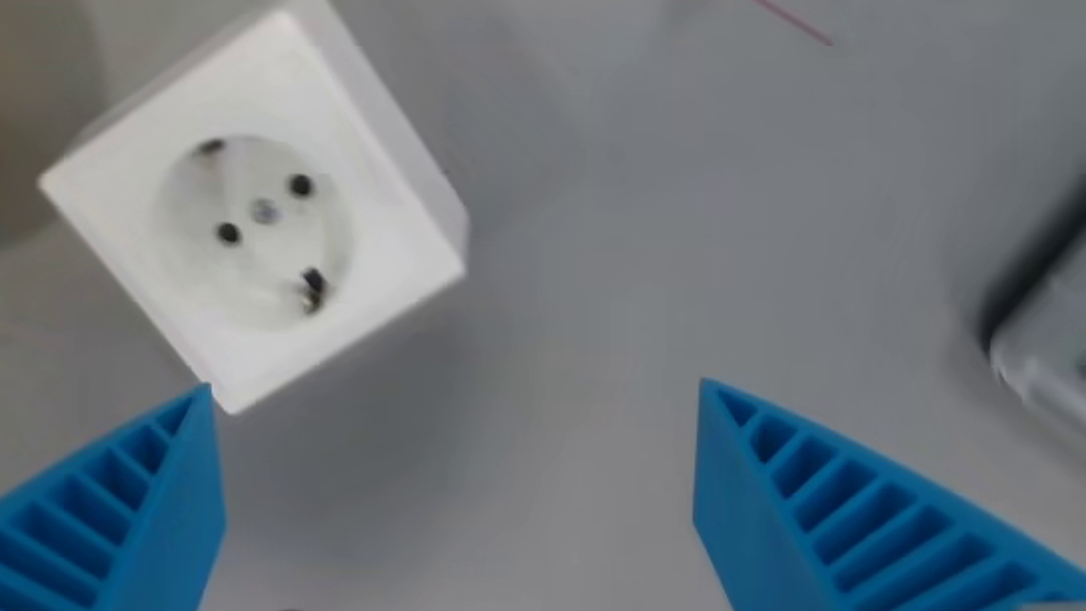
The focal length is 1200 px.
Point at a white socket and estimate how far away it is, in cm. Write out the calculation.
Location: (262, 198)
Edge pixels: (170, 73), (355, 341)
Span in pixels = sqrt((355 - 170)^2 + (341 - 73)^2) = 326 px
True span: about 6.3 cm
Distance = focal length * true span / span in pixels = 1200 * 6.3 / 326 = 23.2 cm
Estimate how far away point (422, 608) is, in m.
0.335
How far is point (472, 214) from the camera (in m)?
0.287
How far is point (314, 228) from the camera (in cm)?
25.3
